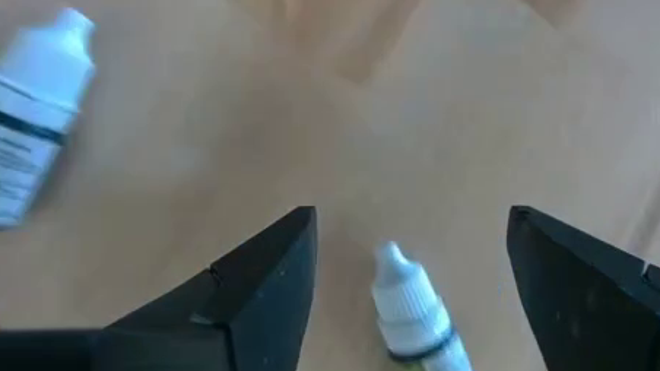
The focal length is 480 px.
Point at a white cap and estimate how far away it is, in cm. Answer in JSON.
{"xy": [35, 82], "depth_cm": 9.7}
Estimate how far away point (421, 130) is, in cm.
13.4
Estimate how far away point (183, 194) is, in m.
0.119
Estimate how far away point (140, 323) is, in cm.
5.8
